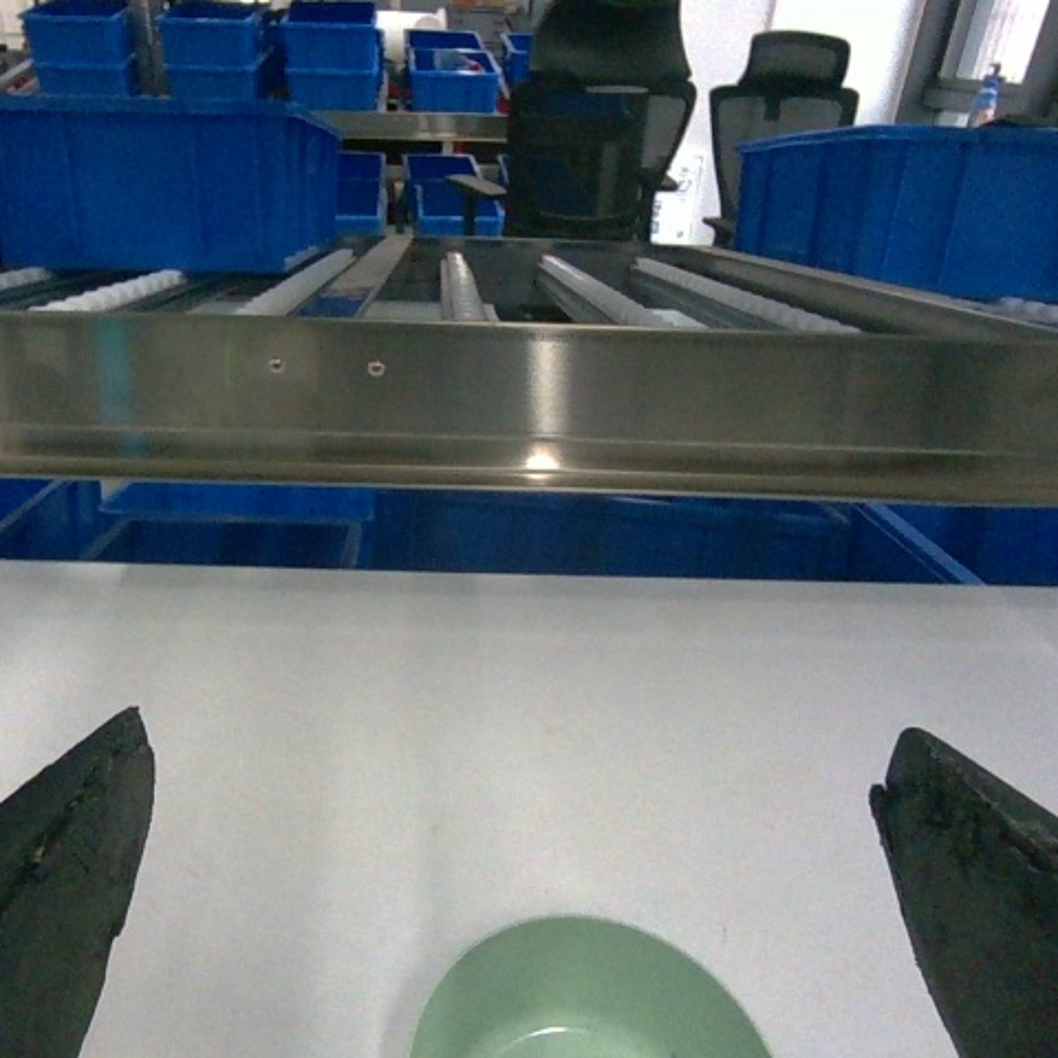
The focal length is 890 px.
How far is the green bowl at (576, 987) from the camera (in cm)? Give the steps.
Physical span ≈ 10.7 cm
Edges: (435, 987), (724, 987)
Span in the image = 724 − 435 = 289 px
Depth = focal length × physical span / span in the image = 890 × 10.7 / 289 = 33.0 cm
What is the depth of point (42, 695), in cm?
49.2
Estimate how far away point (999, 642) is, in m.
0.577
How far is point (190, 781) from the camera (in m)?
0.441
